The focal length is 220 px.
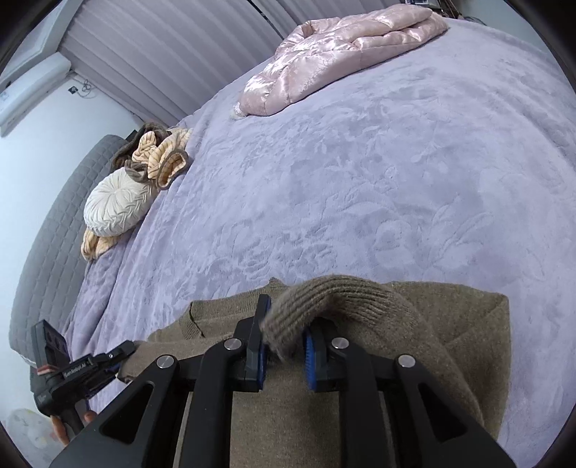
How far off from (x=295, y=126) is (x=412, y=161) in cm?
21.5

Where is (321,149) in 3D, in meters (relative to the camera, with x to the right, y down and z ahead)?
(0.049, -0.118, 0.249)

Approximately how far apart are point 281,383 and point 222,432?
0.113 metres

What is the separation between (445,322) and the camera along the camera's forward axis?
103 millimetres

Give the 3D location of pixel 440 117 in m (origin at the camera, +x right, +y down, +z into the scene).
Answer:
(0.169, -0.137, 0.161)

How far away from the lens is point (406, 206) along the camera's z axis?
0.515 ft

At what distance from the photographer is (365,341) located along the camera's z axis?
0.390 ft

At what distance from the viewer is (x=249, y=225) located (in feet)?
0.886

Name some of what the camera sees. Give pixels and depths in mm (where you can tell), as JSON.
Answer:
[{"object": "round cream cushion", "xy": [113, 205], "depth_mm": 594}, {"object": "grey headboard", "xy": [47, 234]}]

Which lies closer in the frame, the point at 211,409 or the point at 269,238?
the point at 211,409

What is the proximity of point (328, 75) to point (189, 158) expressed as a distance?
48.6 cm

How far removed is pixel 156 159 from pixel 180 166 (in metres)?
0.149

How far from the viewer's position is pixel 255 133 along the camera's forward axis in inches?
16.52

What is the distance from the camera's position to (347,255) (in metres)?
0.175

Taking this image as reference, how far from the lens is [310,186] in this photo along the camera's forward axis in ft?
0.766

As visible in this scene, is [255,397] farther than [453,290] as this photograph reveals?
Yes

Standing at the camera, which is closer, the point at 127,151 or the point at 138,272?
the point at 138,272

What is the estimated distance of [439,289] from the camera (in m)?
0.115
